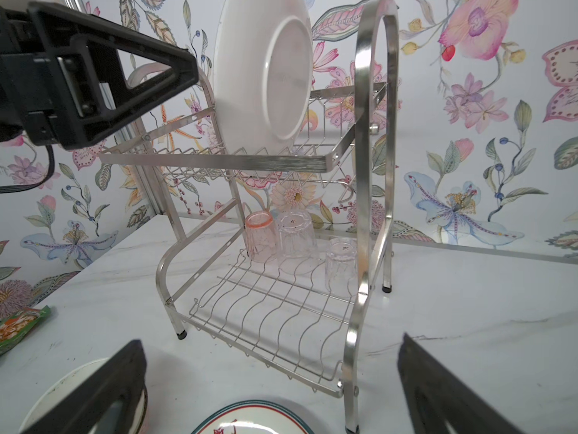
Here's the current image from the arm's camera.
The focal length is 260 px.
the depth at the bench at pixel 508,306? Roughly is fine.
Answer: 45 centimetres.
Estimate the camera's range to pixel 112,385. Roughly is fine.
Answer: 7 centimetres.
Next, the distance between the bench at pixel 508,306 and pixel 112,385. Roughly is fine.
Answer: 55 centimetres.
